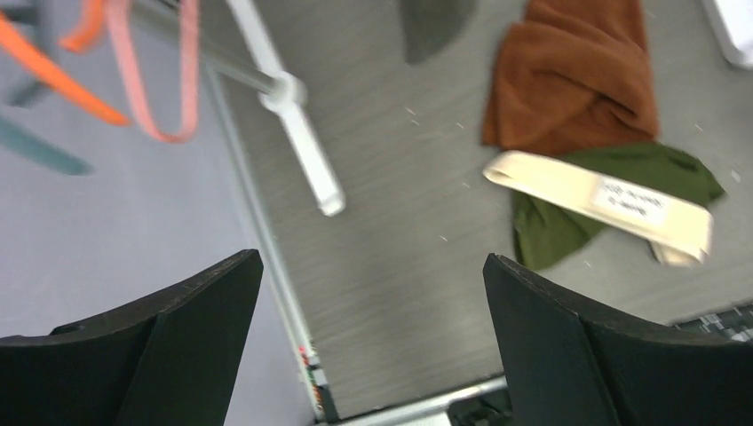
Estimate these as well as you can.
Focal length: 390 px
Suppose a camera move to centre the rust-brown cloth located at (572,75) is too small. Which side of centre will the rust-brown cloth located at (572,75) still be on, right or left?

Right

To tow the olive-green underwear located at (555,229) toward the nearer side edge of the picture, do you pull it left?

No

Would turning the camera right reduce the error in centring the rust-brown cloth located at (572,75)?

Yes

